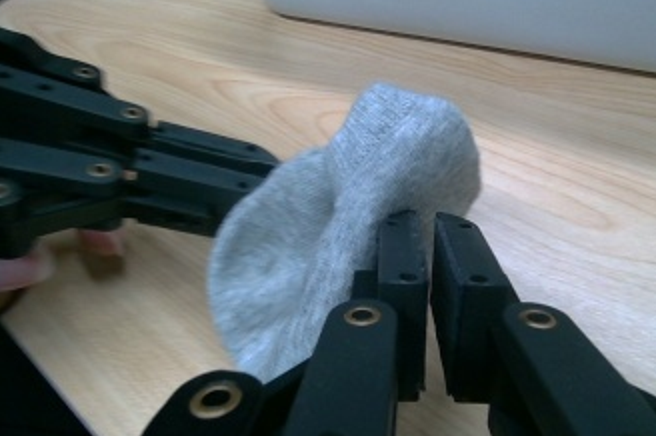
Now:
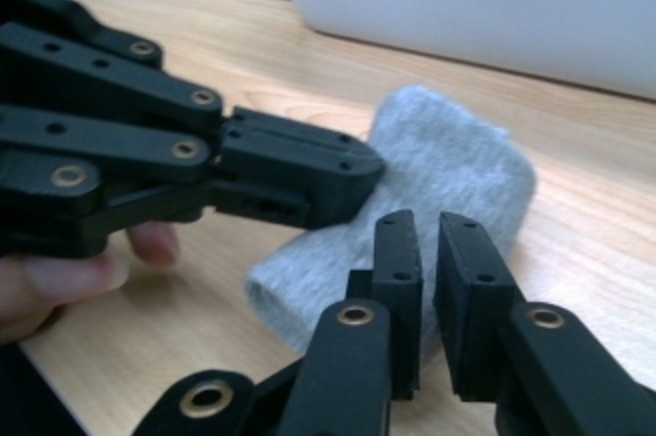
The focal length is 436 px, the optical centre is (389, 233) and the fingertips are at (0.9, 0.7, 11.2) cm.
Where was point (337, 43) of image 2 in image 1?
[301, 25]
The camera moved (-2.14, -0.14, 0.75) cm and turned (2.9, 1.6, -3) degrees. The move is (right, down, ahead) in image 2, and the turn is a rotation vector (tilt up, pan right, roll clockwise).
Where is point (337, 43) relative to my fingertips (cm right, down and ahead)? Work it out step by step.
Match in image 1: (301, 25)
Lens distortion: small
Corrected for the turn = (301, 25) rotated by (-2.9, -1.6, 3) degrees = (301, 46)
Disparity in x = 301 - 337 = -36 px
Pixels from centre = 301 - 389 = -88 px
Depth = (focal length * move right - pixels from centre * move ahead) / disparity = (436 * (-2.14) - (-88) * 0.75) / (-36) = (-933.04 - (-66)) / (-36) = -867.04 / (-36) = 24.1 cm
Right of the camera = (x - centre x) * depth / focal length = (337 - 389) * 24.1 / 436 = -2.9 cm
Down from the camera = (y - centre y) * depth / focal length = (43 - 233) * 24.1 / 436 = -10.5 cm
From the fingertips = (right, down, depth) - fingertips = (-2.9, -10.5, 24.1) - (0.9, 0.7, 11.2) = (-3.8, -11.2, 12.9) cm
If I closed now, would that point be between the fingertips? no
